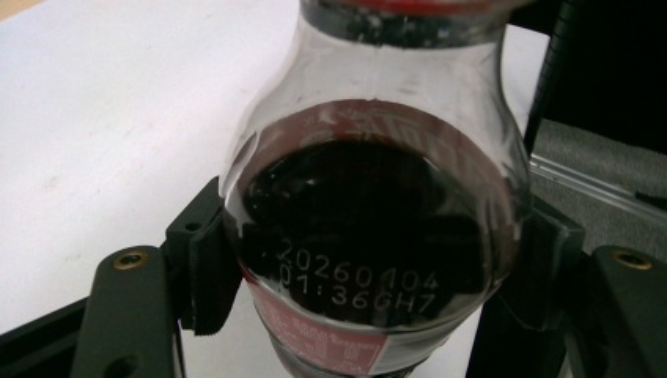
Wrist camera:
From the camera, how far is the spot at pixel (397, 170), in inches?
2.4
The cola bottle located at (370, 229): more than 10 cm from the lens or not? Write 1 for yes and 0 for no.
0
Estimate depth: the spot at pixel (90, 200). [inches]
8.7
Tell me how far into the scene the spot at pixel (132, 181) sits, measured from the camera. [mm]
232
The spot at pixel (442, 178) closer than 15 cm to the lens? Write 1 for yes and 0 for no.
1
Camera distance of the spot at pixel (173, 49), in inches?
12.8
